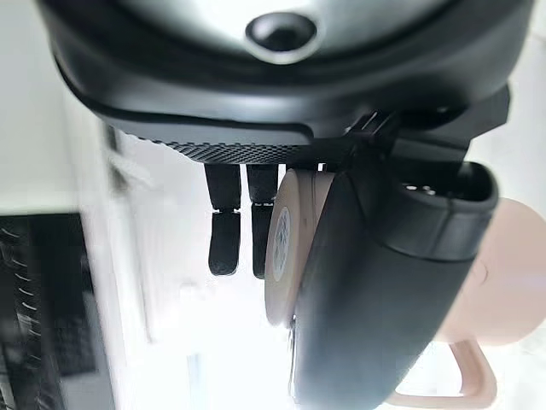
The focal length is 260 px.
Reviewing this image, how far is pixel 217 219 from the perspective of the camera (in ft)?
0.501

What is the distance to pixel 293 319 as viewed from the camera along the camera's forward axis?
91mm

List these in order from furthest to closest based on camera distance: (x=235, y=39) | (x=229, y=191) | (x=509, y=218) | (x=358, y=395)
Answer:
(x=229, y=191) → (x=509, y=218) → (x=358, y=395) → (x=235, y=39)

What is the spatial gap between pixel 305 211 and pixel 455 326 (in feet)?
0.246

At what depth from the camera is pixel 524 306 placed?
0.097 m

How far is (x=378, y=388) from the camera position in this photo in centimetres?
7.1

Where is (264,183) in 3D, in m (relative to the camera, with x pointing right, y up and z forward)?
(-0.011, 0.018, 0.146)

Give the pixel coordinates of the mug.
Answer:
[512, 272]

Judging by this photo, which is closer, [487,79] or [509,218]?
[487,79]

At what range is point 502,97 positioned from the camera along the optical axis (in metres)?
0.053

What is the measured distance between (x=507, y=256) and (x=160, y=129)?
0.125 metres

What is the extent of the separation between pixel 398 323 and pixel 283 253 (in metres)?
0.046

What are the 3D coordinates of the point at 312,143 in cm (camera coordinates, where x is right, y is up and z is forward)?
(0.7, 1.9, 7.0)

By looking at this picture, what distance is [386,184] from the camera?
0.052 meters

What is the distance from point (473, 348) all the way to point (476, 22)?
0.374 feet

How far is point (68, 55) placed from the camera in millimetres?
47

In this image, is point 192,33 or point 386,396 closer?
point 192,33

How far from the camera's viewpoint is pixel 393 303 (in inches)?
2.37
